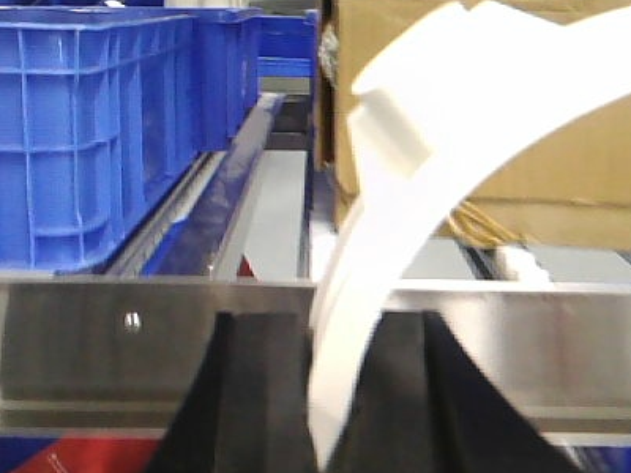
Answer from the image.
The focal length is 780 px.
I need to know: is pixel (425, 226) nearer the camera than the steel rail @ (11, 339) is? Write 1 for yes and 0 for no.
1
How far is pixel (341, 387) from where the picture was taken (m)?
0.102
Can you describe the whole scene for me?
A curved white strip with a blocky part on it crosses the view close to the camera, with dark, blurry gripper parts at the bottom. Behind it, a shiny metal bar runs across the view. Farther back are blue plastic containers on the left and a tan box on the right.
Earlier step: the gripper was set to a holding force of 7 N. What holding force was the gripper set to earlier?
7 N
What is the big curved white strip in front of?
It is in front of the horizontal metal bar and part of the tan box.
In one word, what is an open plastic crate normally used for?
Storage
